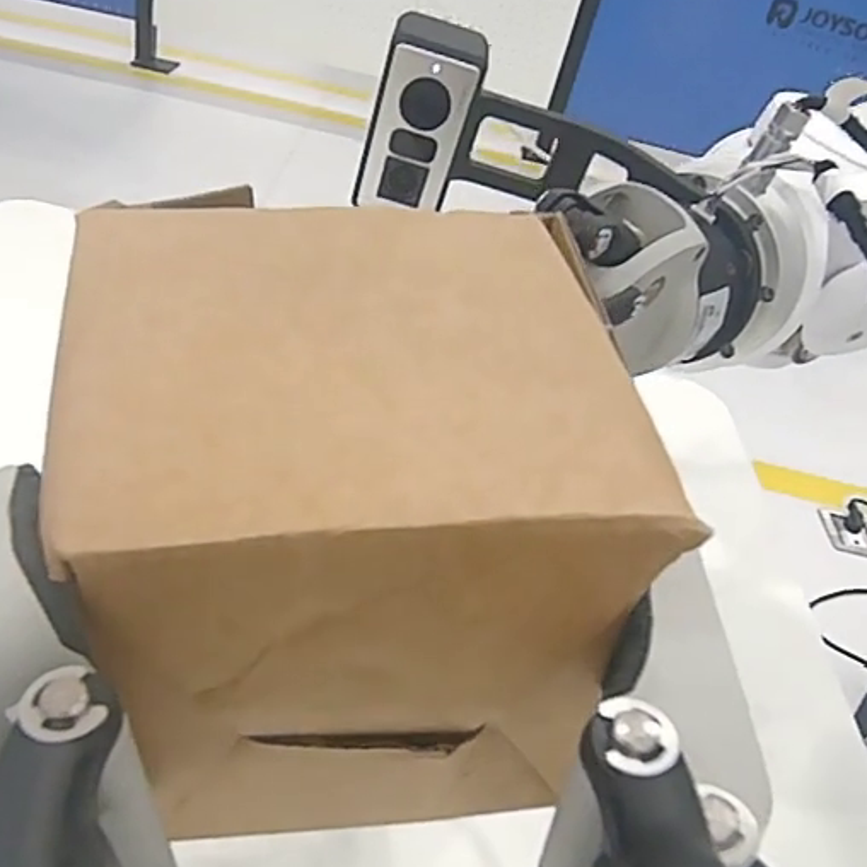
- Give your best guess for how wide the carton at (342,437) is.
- 7.8 centimetres, roughly.
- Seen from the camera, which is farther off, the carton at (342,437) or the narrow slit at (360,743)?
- The narrow slit, by depth.
